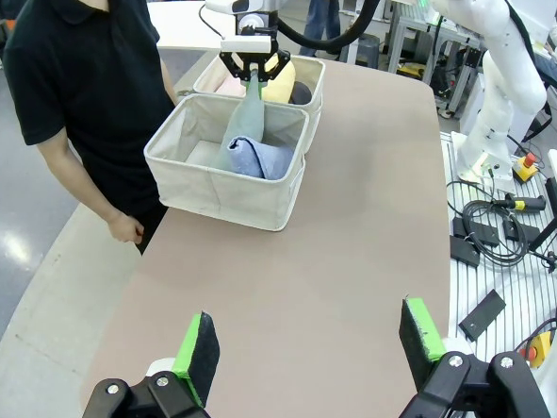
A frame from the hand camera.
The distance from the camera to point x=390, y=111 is 93.8 cm.
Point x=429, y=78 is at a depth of 204.9 cm.
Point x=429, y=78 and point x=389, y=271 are 192.2 cm apart.
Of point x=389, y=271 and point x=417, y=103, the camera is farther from point x=417, y=103.
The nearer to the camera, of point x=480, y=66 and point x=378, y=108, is point x=378, y=108.
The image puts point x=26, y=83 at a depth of 49.4 cm.
